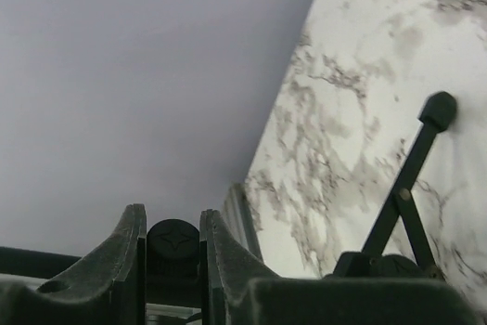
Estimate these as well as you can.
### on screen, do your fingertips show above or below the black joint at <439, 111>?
below

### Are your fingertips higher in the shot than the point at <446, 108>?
no

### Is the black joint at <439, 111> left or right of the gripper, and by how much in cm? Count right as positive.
14.0

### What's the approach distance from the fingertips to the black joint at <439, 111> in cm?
6.9

